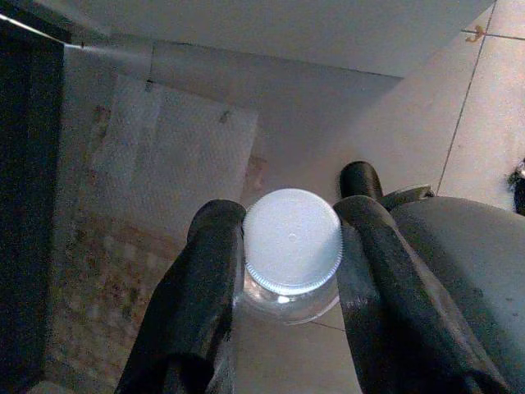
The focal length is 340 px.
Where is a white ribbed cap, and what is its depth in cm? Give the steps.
Location: (292, 227)
Opposite edges: (290, 188), (295, 293)
Size in pixels = sqrt((295 - 290)**2 + (293 - 188)**2) = 105 px
Real size ~ 2.8 cm
Distance = focal length * real size / size in pixels = 340 * 2.8 / 105 = 9.1 cm
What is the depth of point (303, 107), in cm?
59.8
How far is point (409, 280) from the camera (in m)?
0.06
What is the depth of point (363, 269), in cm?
7.4
